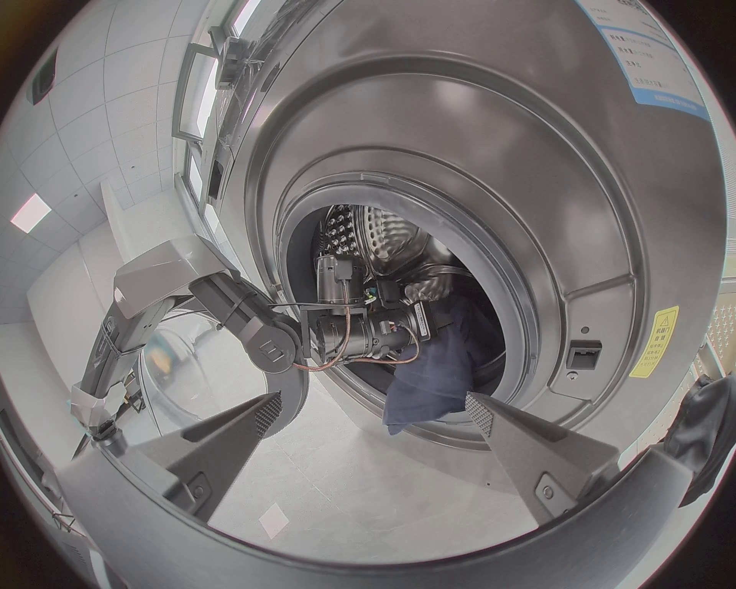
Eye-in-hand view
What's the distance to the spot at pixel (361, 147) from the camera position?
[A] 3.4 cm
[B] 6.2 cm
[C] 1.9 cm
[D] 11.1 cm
D
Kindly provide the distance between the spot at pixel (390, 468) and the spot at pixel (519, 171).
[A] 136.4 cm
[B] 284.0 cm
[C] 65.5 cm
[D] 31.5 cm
C
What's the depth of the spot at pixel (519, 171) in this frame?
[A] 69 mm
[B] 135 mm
A
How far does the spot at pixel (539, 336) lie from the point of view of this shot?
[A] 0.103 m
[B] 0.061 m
A
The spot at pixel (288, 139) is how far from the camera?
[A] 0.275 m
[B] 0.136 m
B
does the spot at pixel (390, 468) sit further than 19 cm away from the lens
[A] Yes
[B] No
A
